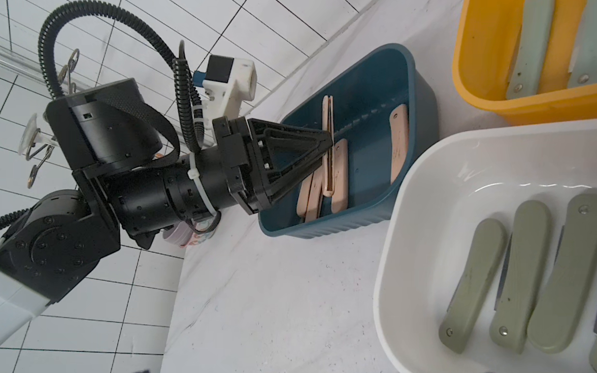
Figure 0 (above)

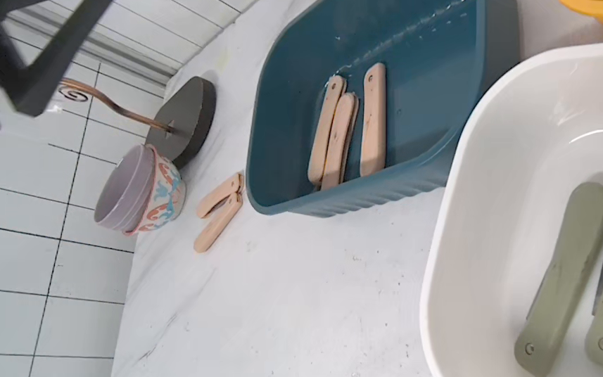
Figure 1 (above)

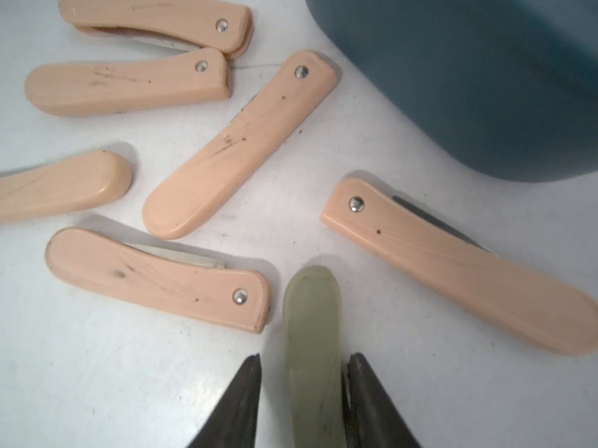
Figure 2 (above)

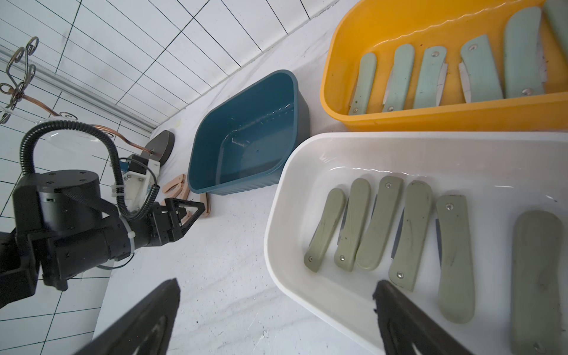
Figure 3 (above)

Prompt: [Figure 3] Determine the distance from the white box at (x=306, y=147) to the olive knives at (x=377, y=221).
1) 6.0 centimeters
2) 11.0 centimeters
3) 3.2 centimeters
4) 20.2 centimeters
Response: 2) 11.0 centimeters

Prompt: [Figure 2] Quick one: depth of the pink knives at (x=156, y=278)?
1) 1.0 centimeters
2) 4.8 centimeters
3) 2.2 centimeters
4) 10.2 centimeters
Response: 4) 10.2 centimeters

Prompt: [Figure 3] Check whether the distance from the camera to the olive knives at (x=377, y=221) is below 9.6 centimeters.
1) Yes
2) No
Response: 2) No

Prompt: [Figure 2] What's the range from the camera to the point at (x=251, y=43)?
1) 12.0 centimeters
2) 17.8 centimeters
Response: 1) 12.0 centimeters

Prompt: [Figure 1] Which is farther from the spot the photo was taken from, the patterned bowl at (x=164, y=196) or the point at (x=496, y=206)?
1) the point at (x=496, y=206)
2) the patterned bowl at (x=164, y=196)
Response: 2) the patterned bowl at (x=164, y=196)

